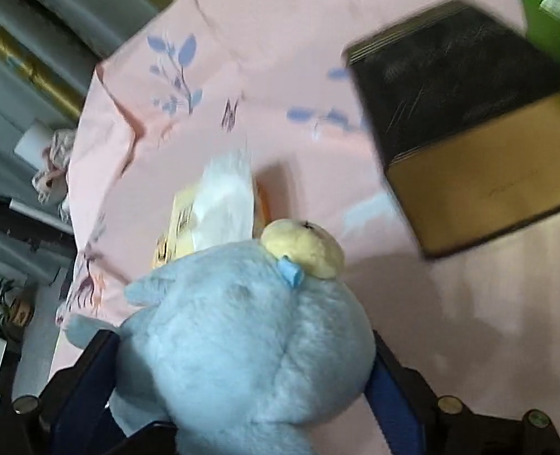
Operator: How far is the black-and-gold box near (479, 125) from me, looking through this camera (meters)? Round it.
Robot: 0.12 meters
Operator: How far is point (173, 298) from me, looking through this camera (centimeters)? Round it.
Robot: 10 centimeters
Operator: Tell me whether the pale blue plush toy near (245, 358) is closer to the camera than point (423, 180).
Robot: yes
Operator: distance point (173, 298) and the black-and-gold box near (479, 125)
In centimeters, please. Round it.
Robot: 14 centimeters
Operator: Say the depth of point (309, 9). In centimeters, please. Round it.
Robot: 48 centimeters
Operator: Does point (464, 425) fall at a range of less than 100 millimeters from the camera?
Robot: yes
